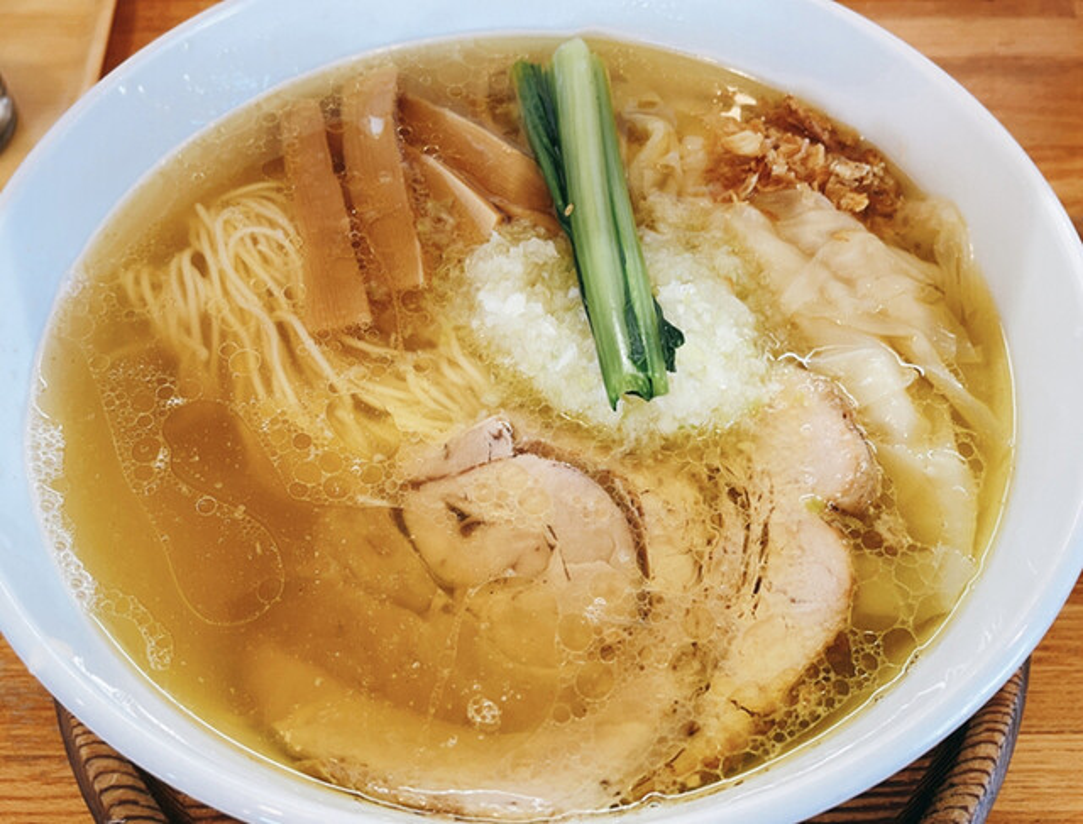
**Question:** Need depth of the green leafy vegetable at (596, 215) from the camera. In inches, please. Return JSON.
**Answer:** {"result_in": 11.1}

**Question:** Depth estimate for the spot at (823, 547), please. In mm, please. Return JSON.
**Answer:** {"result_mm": 255}

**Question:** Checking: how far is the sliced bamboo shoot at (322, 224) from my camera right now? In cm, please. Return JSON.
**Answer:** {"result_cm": 29.1}

